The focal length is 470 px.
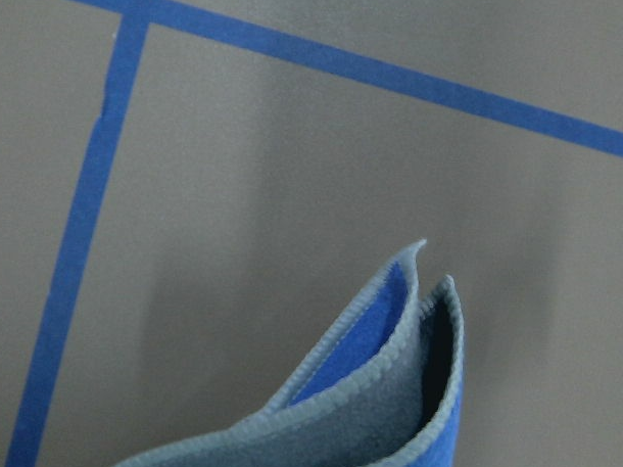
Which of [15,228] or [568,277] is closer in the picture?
[15,228]

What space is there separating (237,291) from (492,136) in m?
0.119

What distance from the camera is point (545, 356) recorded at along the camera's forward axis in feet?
0.633

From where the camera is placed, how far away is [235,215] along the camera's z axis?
17.9 cm

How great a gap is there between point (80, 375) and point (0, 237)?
57 millimetres

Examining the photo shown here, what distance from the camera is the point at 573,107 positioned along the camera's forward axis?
194mm

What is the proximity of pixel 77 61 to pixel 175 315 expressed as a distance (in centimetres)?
9.9

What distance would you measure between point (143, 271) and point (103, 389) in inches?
1.80

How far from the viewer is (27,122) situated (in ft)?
0.559

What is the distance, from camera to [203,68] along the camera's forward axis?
177 millimetres

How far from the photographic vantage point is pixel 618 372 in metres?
0.197

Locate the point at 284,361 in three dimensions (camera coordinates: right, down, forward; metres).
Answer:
(-0.010, 0.049, 0.181)

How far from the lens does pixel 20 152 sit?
0.170 m

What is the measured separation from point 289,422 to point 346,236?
7.1 centimetres

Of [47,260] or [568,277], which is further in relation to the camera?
[568,277]

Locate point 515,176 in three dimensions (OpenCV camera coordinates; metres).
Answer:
(0.083, -0.023, 0.191)

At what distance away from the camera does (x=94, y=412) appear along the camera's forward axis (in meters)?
0.173

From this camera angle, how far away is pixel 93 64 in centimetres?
17.3

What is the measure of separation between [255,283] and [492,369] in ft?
0.333

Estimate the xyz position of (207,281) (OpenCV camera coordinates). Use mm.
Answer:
(-39, 18, 178)
